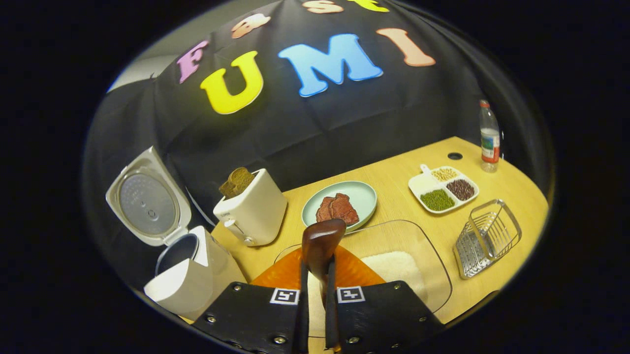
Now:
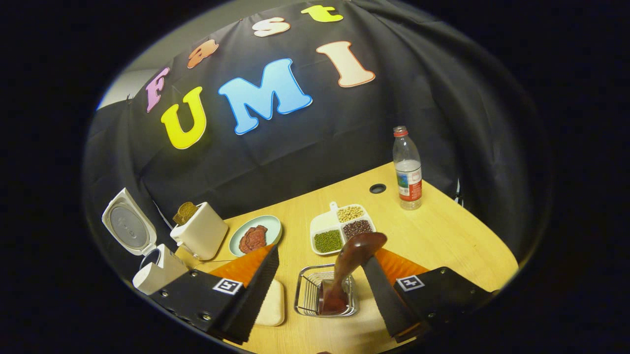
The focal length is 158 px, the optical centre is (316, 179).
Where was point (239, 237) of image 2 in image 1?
[312, 209]
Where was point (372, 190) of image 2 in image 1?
[450, 157]
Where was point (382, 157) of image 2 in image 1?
[445, 131]
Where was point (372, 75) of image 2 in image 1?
[432, 60]
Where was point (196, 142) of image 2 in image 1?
[248, 104]
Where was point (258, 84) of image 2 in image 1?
[325, 51]
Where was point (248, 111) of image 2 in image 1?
[316, 74]
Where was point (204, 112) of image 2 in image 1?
[261, 74]
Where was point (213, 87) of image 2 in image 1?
[270, 52]
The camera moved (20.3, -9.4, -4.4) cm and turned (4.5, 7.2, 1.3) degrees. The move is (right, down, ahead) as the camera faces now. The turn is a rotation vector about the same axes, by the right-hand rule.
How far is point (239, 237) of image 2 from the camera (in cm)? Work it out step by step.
Match in image 1: (312, 209)
Lens distortion: too large to triangulate
Depth by eye ≈ 46.9 cm
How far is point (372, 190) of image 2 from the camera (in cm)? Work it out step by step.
Match in image 1: (450, 157)
Lens distortion: too large to triangulate
Depth by eye ≈ 47.1 cm
